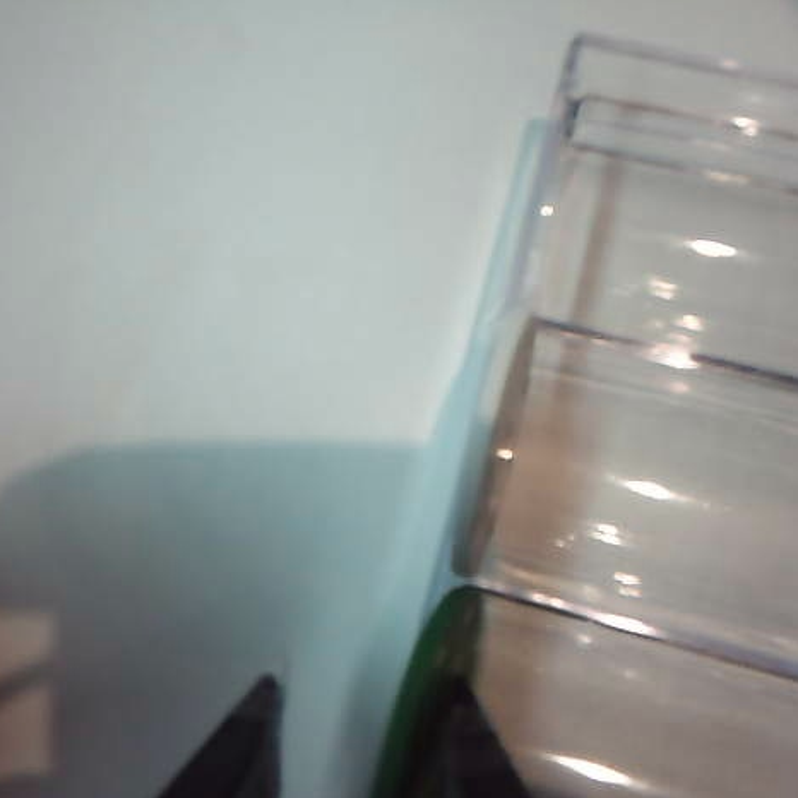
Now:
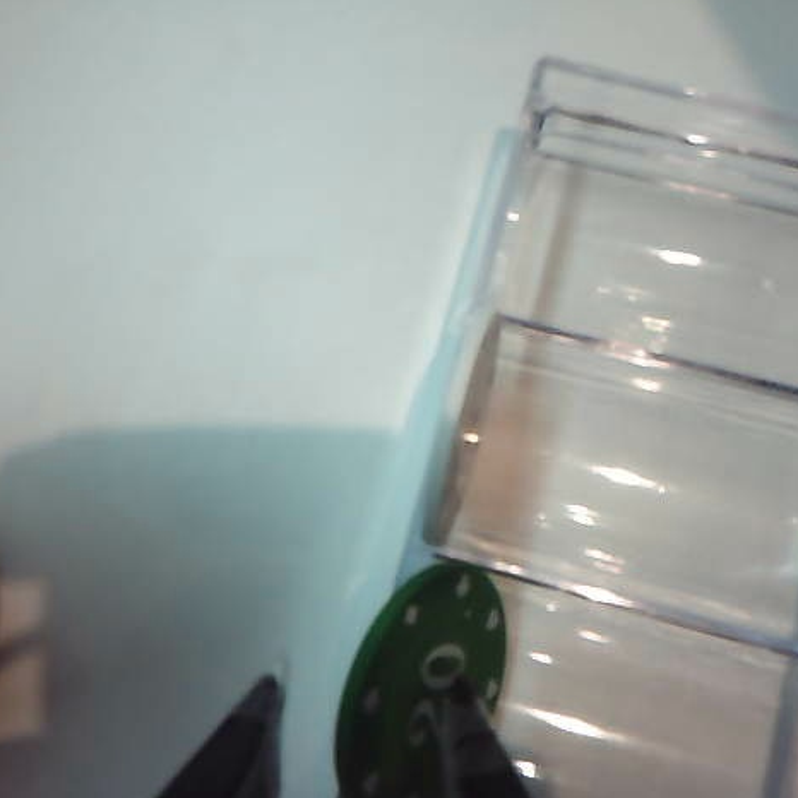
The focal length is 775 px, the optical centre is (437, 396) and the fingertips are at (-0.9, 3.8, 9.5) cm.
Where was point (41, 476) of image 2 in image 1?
[38, 501]
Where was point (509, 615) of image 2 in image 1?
[547, 653]
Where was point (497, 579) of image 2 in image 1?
[533, 612]
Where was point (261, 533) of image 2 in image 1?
[275, 557]
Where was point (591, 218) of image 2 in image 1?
[633, 213]
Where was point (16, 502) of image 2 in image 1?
[9, 528]
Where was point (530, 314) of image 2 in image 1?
[567, 318]
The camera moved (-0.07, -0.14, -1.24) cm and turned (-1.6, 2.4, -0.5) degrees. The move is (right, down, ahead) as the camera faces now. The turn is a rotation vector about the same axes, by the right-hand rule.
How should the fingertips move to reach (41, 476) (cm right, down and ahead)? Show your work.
In image 1: (38, 501)
Lens distortion: small
Without the rotation = (38, 501) rotated by (1.6, -2.4, 0.5) degrees = (-3, 477)
Disparity in x = -3 - 41 = -44 px
Pixels from centre = -3 - 437 = -440 px
Depth = (focal length · move right - pixels from centre · move ahead) / disparity = (775 · (-0.07) - (-440) · (-1.24)) / (-44) = (-54.25 - 545.6) / (-44) = -599.85 / (-44) = 13.6 cm
Right of the camera = (x - centre x) · depth / focal length = (41 - 437) · 13.6 / 775 = -6.9 cm
Down from the camera = (y - centre y) · depth / focal length = (476 - 396) · 13.6 / 775 = 1.4 cm
Offset = (right, down, depth) - fingertips = (-6.9, 1.4, 13.6) - (-0.9, 3.8, 9.5) = (-6.0, -2.4, 4.1) cm
Would the fingertips close on that exact spot? no
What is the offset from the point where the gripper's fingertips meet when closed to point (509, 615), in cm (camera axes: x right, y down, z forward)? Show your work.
In image 1: (547, 653)
Lens distortion: small
Without the rotation = (547, 653) rotated by (1.6, -2.4, 0.5) degrees = (511, 629)
Disparity in y = 629 - 615 = 14 px
Pixels from centre = 629 - 396 = 233 px
Depth = (focal length · move down - pixels from centre · move ahead) / disparity = (775 · (-0.14) - 233 · (-1.24)) / 14 = (-108.5 - (-288.92)) / 14 = 180.42 / 14 = 12.9 cm
Right of the camera = (x - centre x) · depth / focal length = (509 - 437) · 12.9 / 775 = 1.2 cm
Down from the camera = (y - centre y) · depth / focal length = (615 - 396) · 12.9 / 775 = 3.6 cm
Offset = (right, down, depth) - fingertips = (1.2, 3.6, 12.9) - (-0.9, 3.8, 9.5) = (2.1, -0.2, 3.4) cm
Would the fingertips close on that exact spot? no
